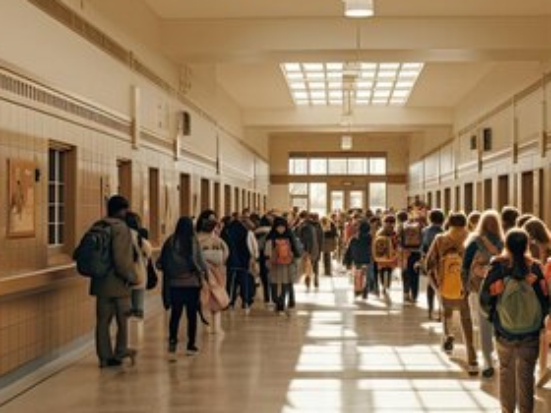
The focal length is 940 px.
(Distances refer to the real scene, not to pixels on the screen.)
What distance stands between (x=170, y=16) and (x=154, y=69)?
33.4 inches

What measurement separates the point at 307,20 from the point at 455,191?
11483 millimetres

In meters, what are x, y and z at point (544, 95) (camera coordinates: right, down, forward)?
(4.14, -1.72, 14.19)

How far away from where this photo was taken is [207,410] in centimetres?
702

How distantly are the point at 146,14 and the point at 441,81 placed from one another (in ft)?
31.0

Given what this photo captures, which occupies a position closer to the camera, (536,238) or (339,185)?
(536,238)

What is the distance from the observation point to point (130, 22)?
12.4 meters

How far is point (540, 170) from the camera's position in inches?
566

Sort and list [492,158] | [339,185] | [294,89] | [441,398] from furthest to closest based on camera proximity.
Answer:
1. [339,185]
2. [294,89]
3. [492,158]
4. [441,398]

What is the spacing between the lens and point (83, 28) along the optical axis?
10427 mm

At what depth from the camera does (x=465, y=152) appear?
2229 cm

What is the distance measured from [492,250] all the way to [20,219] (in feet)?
13.6

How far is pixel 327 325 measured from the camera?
39.8ft

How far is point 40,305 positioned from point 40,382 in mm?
900

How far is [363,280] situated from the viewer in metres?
15.9

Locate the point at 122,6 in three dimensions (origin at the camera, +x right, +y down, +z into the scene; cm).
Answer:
(-193, -254, 1202)

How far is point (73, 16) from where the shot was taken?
1007cm

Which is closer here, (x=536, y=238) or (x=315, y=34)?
(x=536, y=238)

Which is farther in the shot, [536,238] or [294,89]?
[294,89]

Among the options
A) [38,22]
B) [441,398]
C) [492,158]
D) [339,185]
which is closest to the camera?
[441,398]

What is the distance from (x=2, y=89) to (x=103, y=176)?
3.25 metres

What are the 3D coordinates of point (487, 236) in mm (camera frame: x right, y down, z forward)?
(1790, 258, 7824)

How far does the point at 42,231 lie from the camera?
9.11 metres
